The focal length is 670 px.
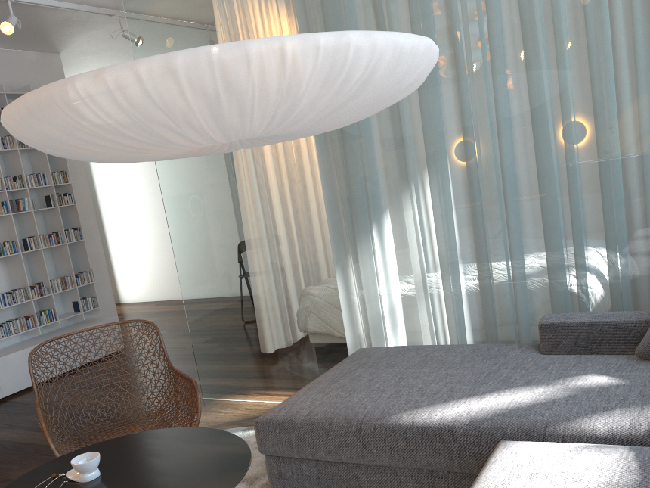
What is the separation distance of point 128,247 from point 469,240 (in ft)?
21.8

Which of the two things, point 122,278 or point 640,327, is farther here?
point 122,278

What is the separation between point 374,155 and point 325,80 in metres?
1.60

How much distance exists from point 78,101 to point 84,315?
4886 mm

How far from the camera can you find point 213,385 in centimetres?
421

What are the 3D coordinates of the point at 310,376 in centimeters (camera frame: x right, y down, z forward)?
(-9, 77, 383)

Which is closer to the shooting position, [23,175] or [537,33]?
[537,33]

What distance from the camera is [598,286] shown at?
2982mm

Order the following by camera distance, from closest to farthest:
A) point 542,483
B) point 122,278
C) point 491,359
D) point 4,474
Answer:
point 542,483, point 491,359, point 4,474, point 122,278

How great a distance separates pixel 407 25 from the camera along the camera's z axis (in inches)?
126

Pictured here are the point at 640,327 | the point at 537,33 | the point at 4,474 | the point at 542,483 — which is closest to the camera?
the point at 542,483

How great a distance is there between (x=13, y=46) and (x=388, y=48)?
4.96 meters

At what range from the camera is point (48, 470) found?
7.21 ft

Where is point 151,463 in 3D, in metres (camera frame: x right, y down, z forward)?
(-0.57, 0.72, 2.13)

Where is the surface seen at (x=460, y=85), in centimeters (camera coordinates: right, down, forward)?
(62, -72, 313)

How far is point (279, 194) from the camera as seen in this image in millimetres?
3715

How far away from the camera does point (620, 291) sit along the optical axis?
9.65 ft

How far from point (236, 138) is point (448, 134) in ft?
4.68

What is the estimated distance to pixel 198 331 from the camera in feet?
13.7

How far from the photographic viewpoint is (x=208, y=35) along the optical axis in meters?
3.77

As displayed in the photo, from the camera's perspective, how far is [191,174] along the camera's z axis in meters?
4.00

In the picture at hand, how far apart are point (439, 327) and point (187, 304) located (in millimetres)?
1667

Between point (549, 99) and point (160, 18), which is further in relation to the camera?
point (160, 18)
